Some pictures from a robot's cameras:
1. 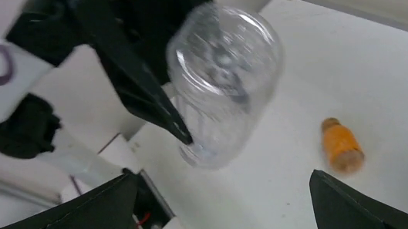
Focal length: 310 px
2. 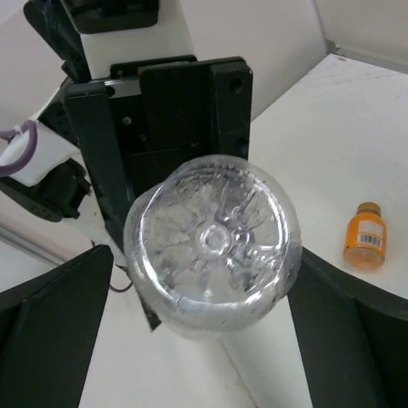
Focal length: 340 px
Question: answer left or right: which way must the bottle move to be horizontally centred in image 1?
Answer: Left.

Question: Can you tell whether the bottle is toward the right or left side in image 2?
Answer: Right.

